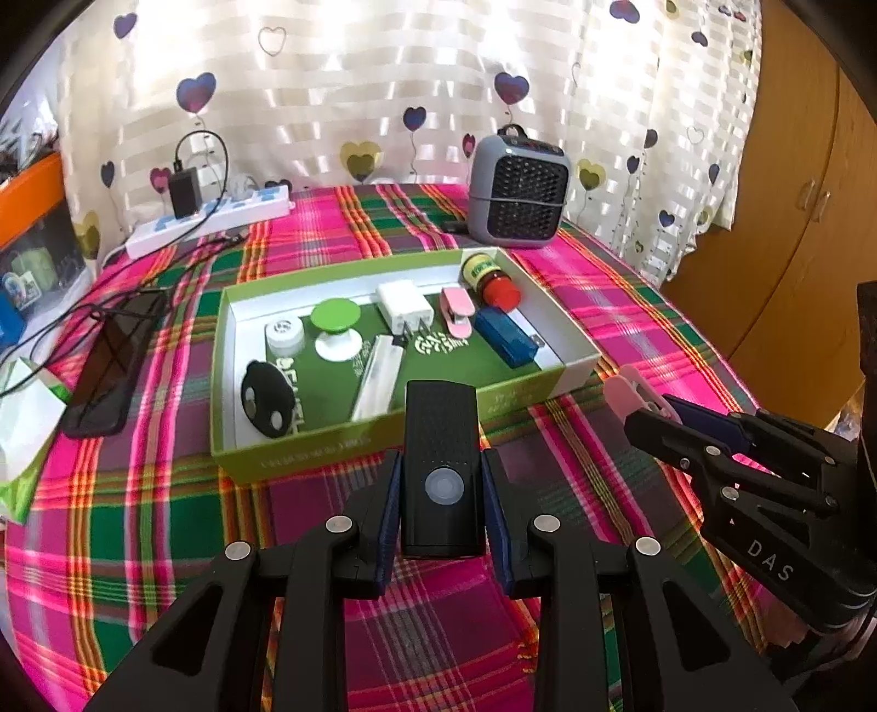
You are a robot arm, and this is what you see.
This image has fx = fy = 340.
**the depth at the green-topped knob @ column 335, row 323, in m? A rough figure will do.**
0.20 m

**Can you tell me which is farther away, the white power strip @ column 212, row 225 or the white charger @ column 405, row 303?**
The white power strip

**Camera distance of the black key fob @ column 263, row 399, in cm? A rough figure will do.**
17 cm

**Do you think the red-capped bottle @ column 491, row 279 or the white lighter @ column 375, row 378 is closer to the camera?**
The white lighter

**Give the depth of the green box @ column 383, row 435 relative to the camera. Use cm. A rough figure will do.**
17 cm

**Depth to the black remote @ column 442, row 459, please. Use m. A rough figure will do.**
0.11 m

